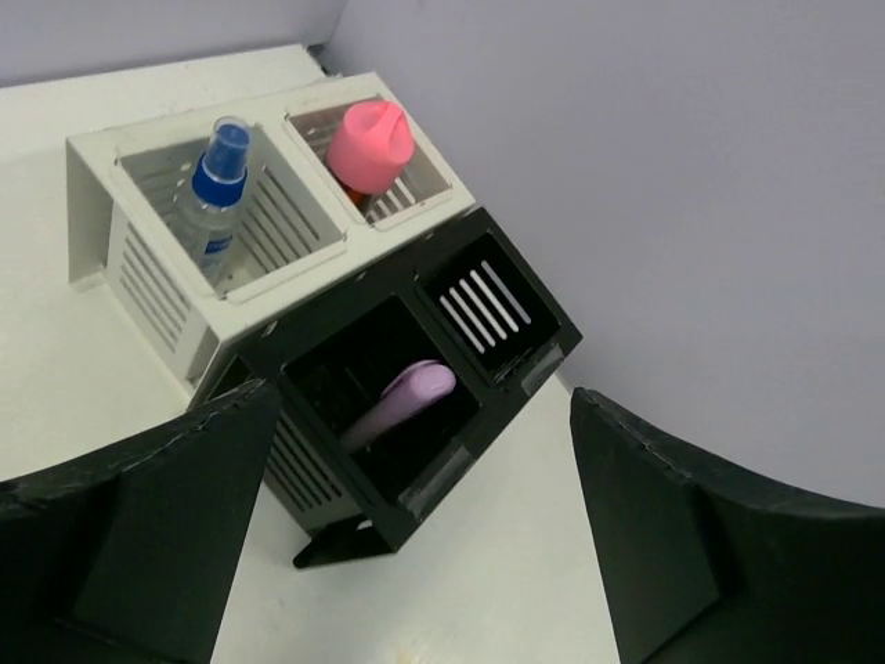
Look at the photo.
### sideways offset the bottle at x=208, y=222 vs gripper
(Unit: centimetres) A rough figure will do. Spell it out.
left: eleven centimetres

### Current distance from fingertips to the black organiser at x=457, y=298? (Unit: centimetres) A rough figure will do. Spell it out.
twenty-three centimetres

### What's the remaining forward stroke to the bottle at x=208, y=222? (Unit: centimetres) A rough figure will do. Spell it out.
thirteen centimetres

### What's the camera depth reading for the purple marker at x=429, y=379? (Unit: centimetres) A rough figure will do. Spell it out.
twenty-six centimetres

